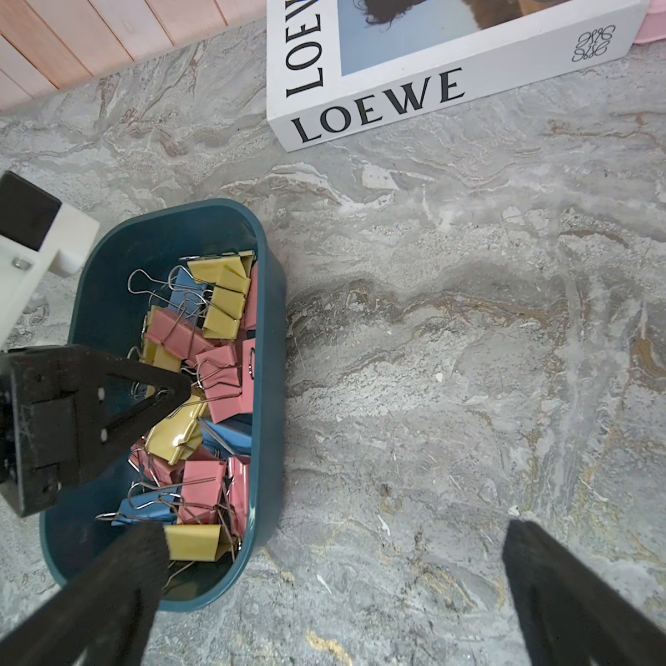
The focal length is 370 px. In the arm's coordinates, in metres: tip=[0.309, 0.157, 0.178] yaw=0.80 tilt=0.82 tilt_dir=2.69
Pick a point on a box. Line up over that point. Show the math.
Box: pixel (368, 63)
Spot straight below the gripper: (420, 489)
Error right in the picture ~ -0.016 m
Error up in the picture ~ 0.295 m
Picture right, in the arm's axes = (cos(yaw), sin(yaw)) = (cos(0.80), sin(0.80)) = (0.697, 0.717)
Picture up, in the arm's axes = (-sin(yaw), cos(yaw)) = (-0.717, 0.697)
Move = error right * picture right + error up * picture up = -0.016 * (0.697, 0.717) + 0.295 * (-0.717, 0.697) = (-0.223, 0.194) m
Goal = tip + move = (0.309, 0.157) + (-0.223, 0.194) = (0.086, 0.351) m
Length of the move = sqrt((-0.223)**2 + 0.194**2) = 0.296 m
Lined up already (within 0.02 m)? 0.296 >= 0.02, so no
